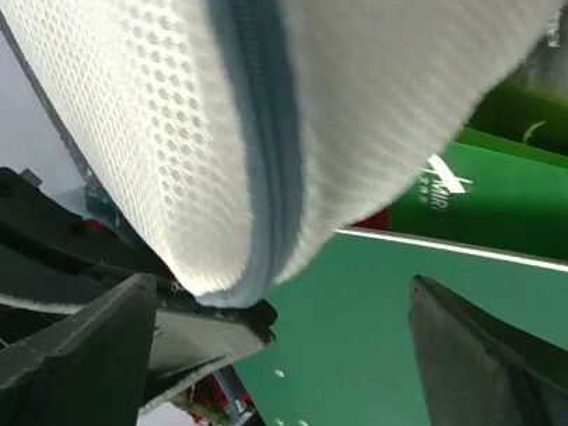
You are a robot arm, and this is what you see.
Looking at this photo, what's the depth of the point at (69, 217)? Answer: 8.3 inches
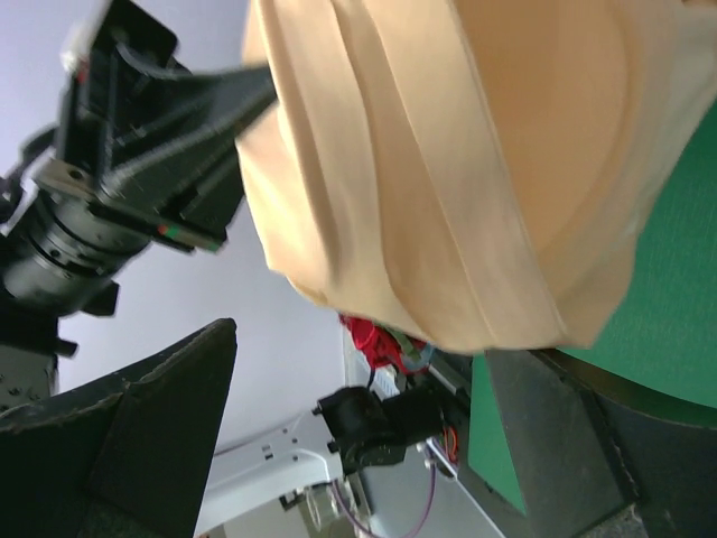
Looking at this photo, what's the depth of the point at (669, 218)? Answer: 7.7 inches
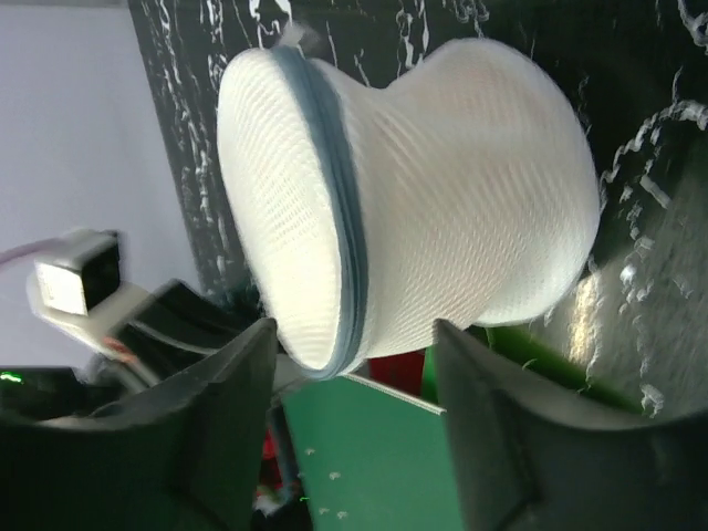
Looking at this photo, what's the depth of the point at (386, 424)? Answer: 13.4 inches
